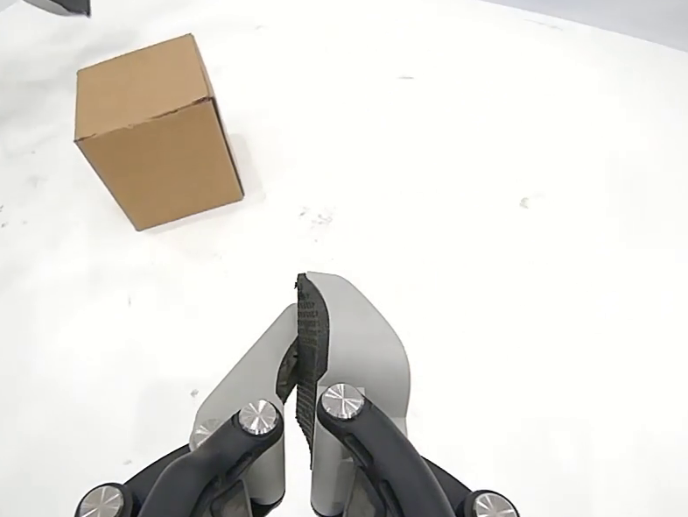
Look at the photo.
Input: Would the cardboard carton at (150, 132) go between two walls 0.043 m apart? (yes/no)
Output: no
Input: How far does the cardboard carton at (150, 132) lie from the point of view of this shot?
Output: around 24.4 cm
